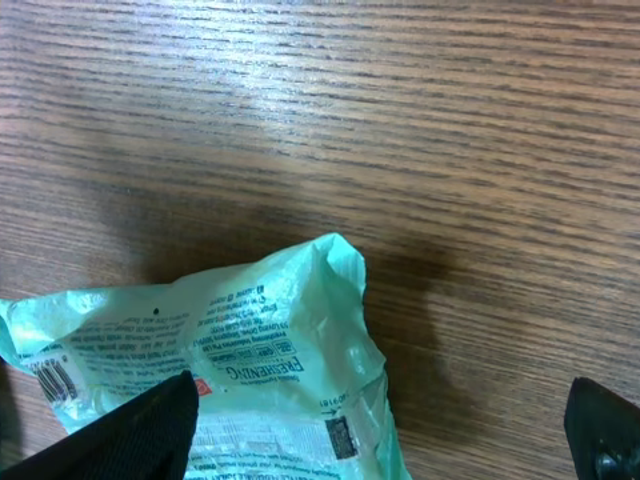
Q1. When the packet at (x=256, y=324) is spotted after the barcode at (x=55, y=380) during a straight side-to-side glance across the photo, toward which side, left or right, is the glance moving?
A1. Right.

Q2. From the viewpoint of someone facing the lens, which side is the barcode on when compared to the packet at (x=256, y=324), left or right?
A2. Right.

